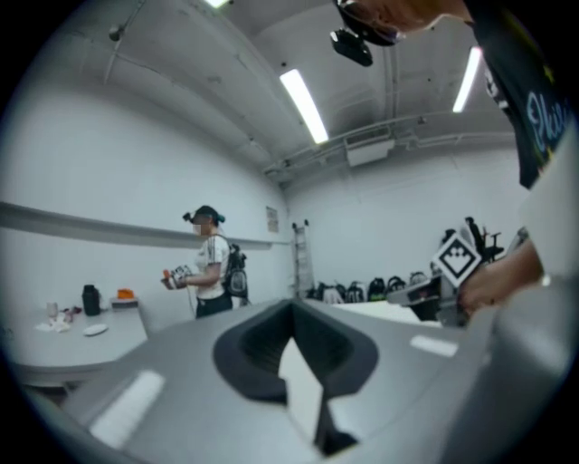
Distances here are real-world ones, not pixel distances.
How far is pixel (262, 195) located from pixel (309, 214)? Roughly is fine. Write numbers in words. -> One hundred twenty-five centimetres
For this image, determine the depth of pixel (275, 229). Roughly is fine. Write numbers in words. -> Three hundred two centimetres
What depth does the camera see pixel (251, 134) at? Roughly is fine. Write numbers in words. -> Two hundred one centimetres
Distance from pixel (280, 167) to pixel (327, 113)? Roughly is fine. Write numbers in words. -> One hundred forty-nine centimetres
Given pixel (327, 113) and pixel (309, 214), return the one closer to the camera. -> Pixel (327, 113)
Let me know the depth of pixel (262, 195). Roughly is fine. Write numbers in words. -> Two hundred eighty-five centimetres
